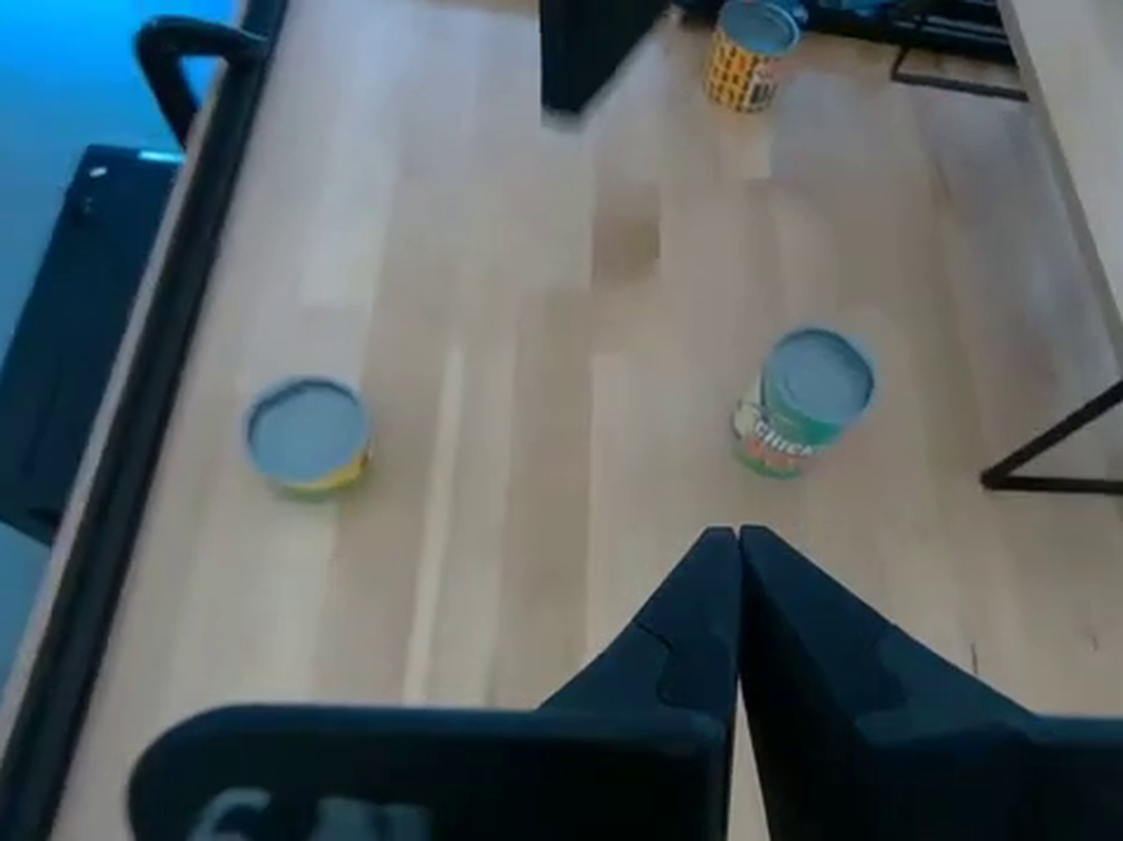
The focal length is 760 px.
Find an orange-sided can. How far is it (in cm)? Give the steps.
Location: (755, 41)
Opposite edges: (715, 40), (777, 68)
Apparent size = √((777 − 715)² + (68 − 40)²) = 68 px
Actual size ≈ 5.4 cm
Depth = focal length × actual size / apparent size = 760 × 5.4 / 68 = 60.4 cm
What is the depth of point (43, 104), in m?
1.500
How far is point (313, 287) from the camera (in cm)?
48.7
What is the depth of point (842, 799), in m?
0.061
